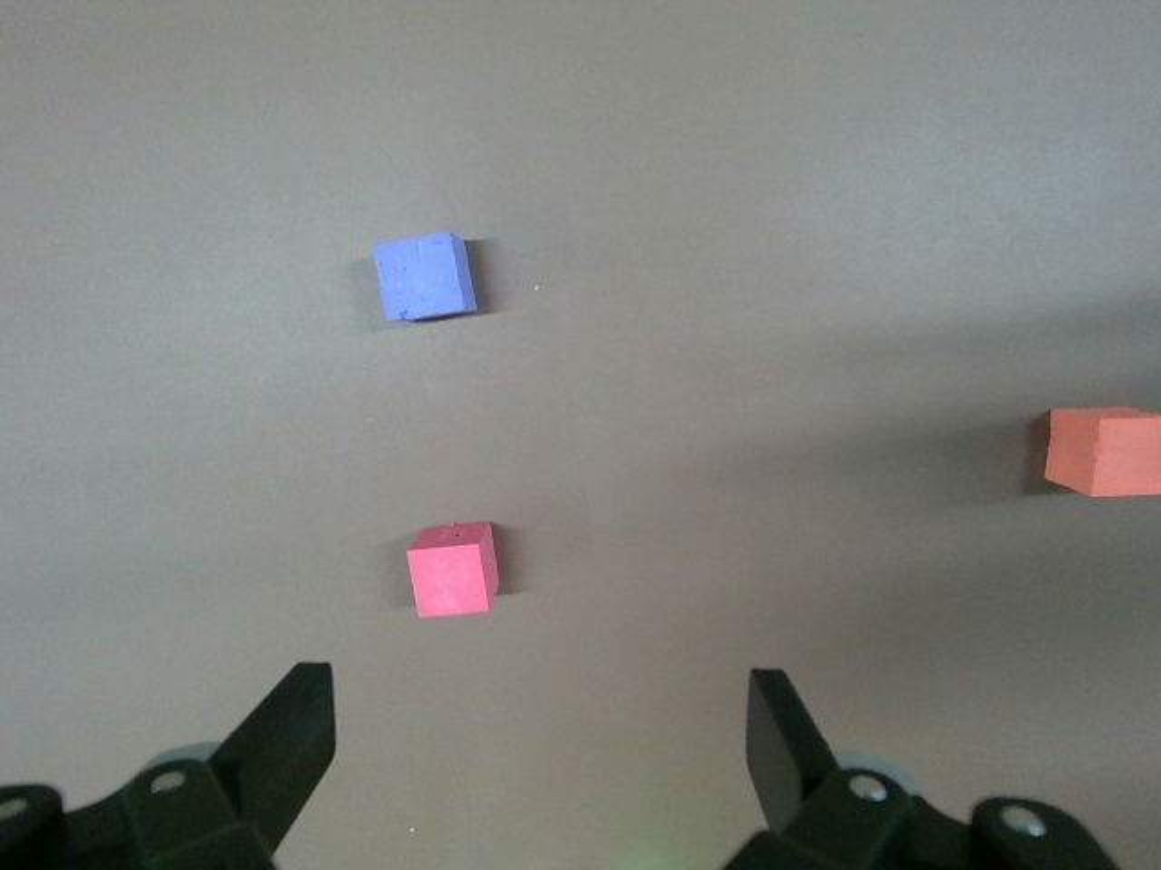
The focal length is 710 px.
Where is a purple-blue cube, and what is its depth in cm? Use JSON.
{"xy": [425, 278], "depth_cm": 53.0}
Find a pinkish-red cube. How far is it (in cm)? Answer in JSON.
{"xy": [452, 571], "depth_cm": 57.3}
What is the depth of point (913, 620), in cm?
63.5
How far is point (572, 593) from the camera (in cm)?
63.6
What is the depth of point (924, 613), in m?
0.63
